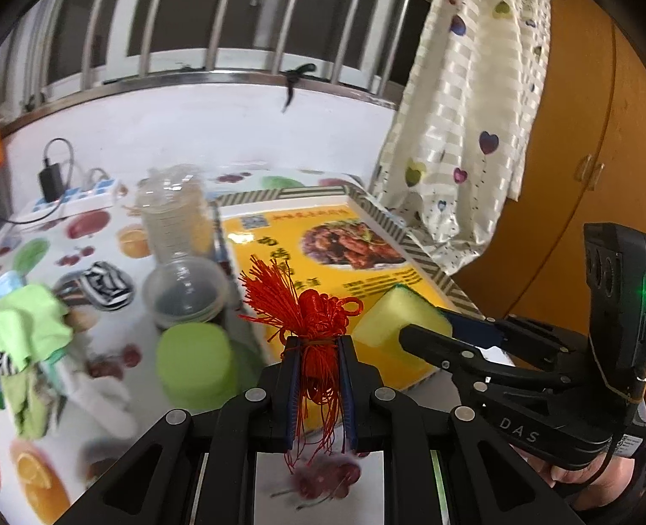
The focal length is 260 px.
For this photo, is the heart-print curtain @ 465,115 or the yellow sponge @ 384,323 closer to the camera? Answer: The yellow sponge, I think.
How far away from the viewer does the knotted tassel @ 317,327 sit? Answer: 0.117 meters or so.
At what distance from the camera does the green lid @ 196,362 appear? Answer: About 0.134 meters.
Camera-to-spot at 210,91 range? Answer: The camera is 0.406 meters from the spot at 210,91.
